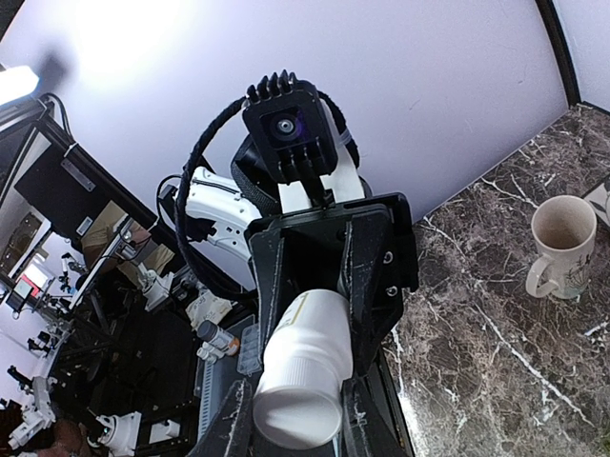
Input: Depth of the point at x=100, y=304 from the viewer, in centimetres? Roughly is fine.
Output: about 313 centimetres
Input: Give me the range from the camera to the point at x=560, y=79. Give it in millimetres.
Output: about 561 millimetres
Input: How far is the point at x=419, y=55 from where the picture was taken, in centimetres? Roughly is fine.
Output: about 54 centimetres
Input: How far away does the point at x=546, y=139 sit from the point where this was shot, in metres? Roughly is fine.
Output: about 0.56 metres
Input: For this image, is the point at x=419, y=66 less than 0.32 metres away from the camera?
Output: no
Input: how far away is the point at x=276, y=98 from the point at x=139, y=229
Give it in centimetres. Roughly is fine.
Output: about 81 centimetres
